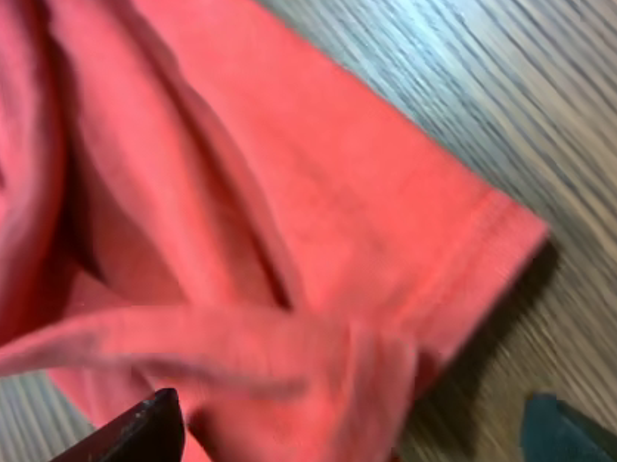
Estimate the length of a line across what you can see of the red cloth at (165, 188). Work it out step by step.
True size: about 10.8 cm
Edge pixels: (45, 368), (277, 23)
Apparent size = sqrt((277 - 45)^2 + (368 - 23)^2) = 416 px
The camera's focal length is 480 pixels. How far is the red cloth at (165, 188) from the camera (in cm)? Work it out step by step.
Distance = focal length * true size / apparent size = 480 * 10.8 / 416 = 12.5 cm
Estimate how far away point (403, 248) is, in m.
0.113
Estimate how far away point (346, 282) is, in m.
0.115
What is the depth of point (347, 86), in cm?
12.8
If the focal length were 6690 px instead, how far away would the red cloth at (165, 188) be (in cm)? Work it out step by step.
Distance = focal length * true size / apparent size = 6690 * 10.8 / 416 = 173.7 cm
